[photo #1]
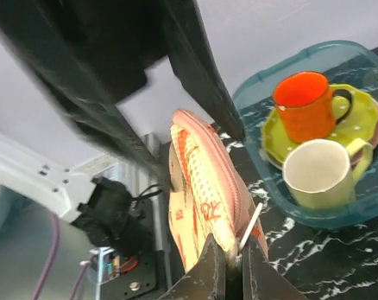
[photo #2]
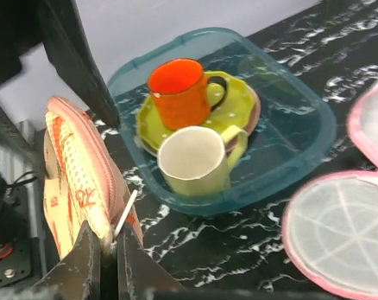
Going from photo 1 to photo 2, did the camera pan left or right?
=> Right.
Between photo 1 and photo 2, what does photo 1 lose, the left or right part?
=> Right.
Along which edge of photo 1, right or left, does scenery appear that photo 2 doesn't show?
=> Left.
